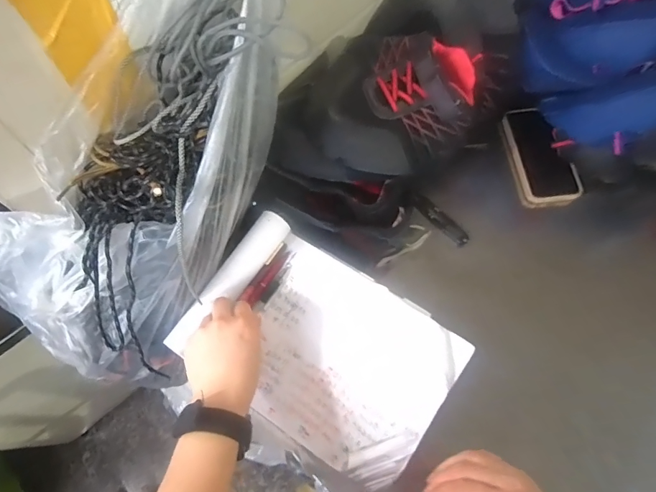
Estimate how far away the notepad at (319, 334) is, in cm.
45.0
